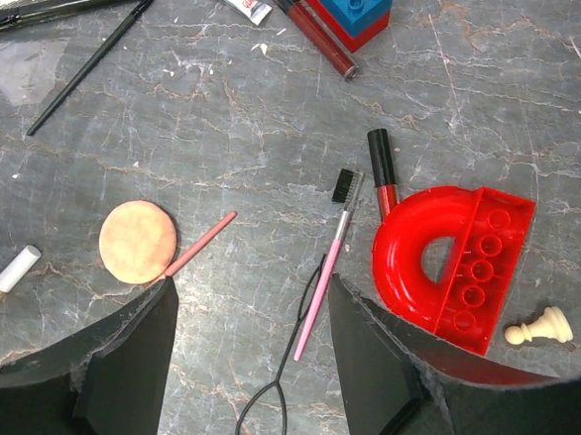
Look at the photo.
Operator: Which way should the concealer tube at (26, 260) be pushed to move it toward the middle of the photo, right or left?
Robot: Right
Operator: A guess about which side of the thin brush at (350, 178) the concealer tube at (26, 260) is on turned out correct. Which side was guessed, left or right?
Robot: Left
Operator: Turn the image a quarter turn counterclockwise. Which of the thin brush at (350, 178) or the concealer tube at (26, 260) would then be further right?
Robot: The concealer tube
